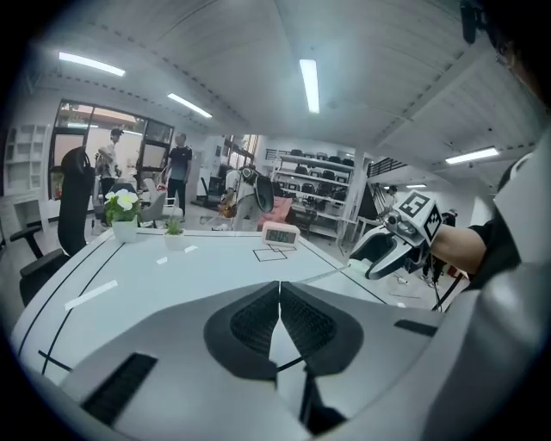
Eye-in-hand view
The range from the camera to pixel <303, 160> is 305 centimeters.
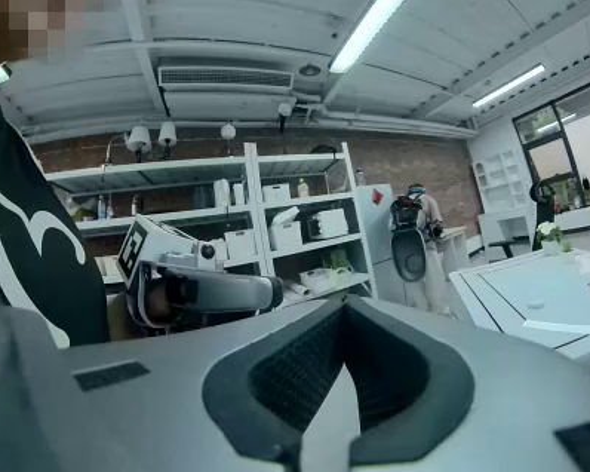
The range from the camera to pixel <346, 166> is 219 centimeters.
